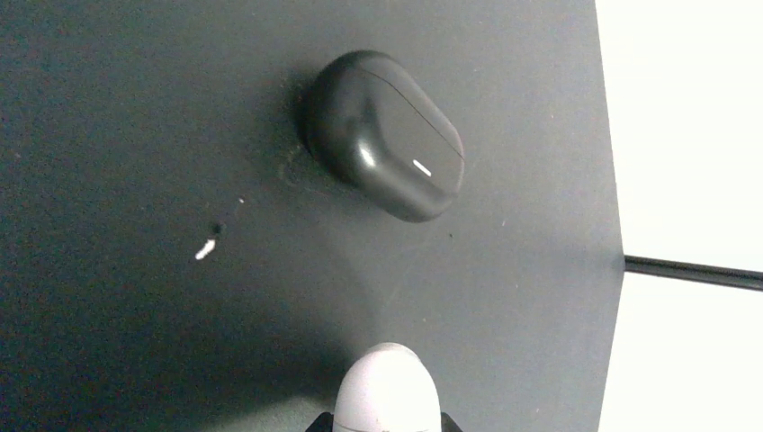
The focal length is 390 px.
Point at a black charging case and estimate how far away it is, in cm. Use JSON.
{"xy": [382, 135], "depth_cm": 9.9}
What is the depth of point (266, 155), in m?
0.10
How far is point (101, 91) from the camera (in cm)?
7.0
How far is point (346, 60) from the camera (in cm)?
9.7
